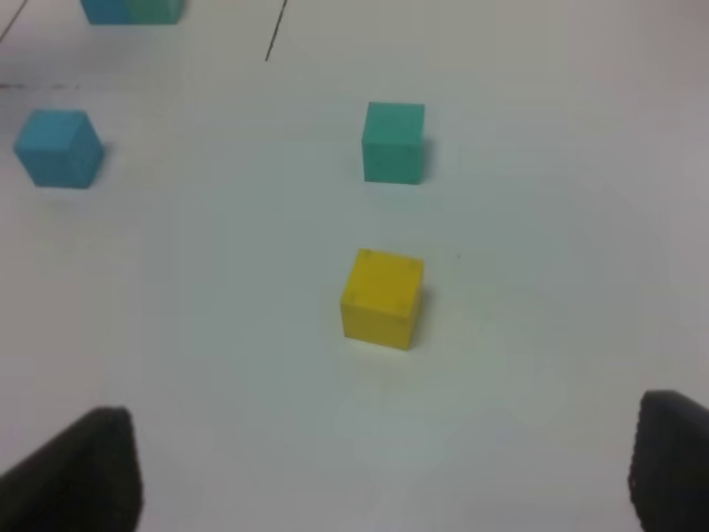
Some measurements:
- Would the gripper still be short of the teal-green cube at (x=392, y=139) after advancing 0.15 m in the direction it points? (Y/N)
= Y
- How far must you still advance to be level with the yellow cube at (x=380, y=299) (meters)? Roughly is fine.
= 0.25
- Compute the distance along the gripper's forward axis from the finger tips to the blue block at (x=58, y=146). (in meters) Roughly is fine.
= 0.37
- Does the teal-green cube at (x=392, y=139) lie left or right of the jaws?
= right
- Identify whether the blue block at (x=58, y=146) is left or right of the gripper in the image.
= left
- Left or right of the claw is the yellow cube at (x=380, y=299)?
= right
